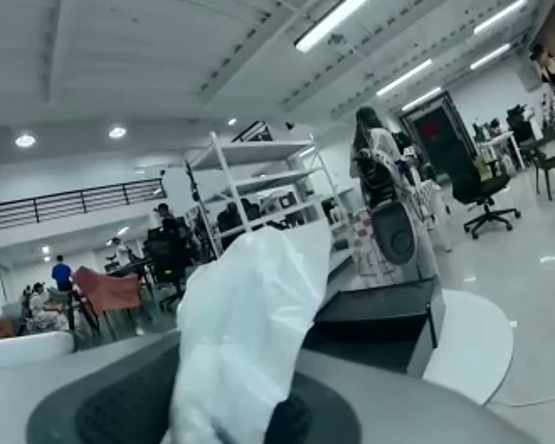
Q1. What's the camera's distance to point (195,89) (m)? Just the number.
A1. 3.13

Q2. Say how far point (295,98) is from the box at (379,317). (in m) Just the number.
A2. 4.92

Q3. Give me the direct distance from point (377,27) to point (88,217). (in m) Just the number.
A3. 8.68

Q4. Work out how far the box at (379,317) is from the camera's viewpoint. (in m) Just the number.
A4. 0.51

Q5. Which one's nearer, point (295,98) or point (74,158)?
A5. point (295,98)

